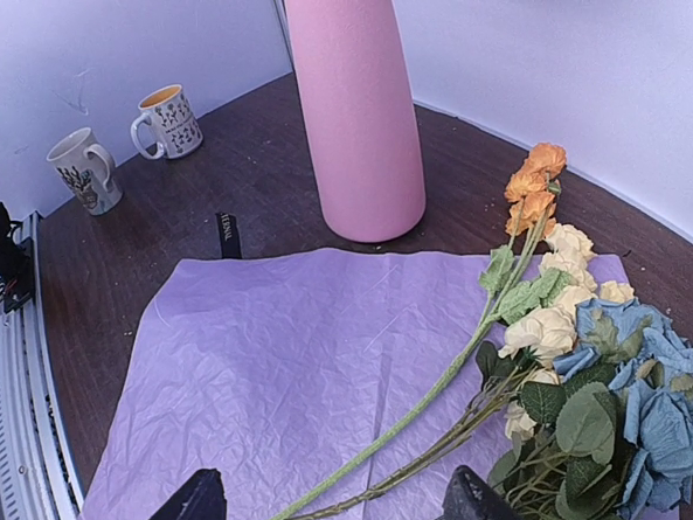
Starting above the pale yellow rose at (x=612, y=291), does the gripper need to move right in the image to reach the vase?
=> no
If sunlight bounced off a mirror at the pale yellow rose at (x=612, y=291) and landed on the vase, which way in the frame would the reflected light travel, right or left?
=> left
